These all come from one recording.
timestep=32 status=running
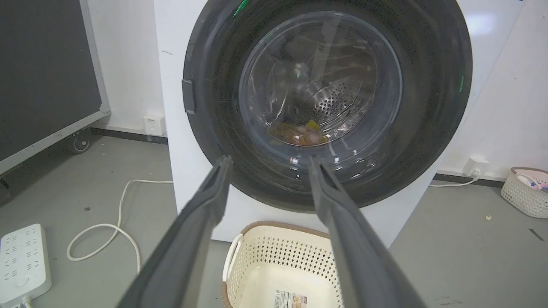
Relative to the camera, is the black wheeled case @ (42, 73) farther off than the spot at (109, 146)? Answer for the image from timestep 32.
No.
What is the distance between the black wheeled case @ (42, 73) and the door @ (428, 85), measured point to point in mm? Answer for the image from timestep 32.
1163 millimetres.
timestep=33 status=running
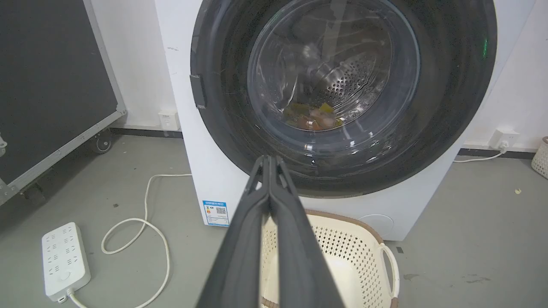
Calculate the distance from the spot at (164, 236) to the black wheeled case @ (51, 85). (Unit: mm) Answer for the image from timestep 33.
689 millimetres.
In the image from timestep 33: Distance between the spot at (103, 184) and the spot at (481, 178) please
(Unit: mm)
1654 millimetres.
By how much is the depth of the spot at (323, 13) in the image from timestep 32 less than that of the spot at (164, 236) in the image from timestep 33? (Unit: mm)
334 millimetres.
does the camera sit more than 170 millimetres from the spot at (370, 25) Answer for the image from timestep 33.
Yes.
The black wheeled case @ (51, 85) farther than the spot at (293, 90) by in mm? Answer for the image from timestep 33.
278 millimetres.
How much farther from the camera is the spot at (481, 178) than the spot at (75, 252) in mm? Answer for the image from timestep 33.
313 millimetres.
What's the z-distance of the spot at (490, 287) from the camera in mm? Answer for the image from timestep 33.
535 millimetres.
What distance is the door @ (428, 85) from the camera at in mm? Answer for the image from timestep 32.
347 millimetres.
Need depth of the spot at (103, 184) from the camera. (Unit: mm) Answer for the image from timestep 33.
872 millimetres.
